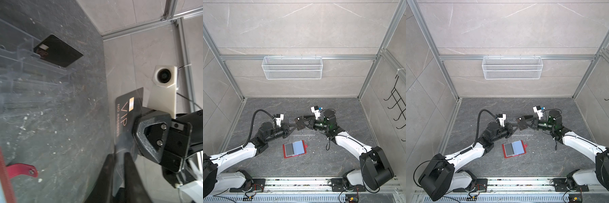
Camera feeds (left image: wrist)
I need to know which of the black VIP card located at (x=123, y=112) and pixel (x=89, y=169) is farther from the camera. pixel (x=89, y=169)
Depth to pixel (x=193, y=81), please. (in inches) 21.9 in
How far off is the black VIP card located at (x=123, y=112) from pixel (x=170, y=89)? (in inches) 4.1 in
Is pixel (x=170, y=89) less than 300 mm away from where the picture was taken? yes
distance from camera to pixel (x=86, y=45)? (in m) 0.525 m
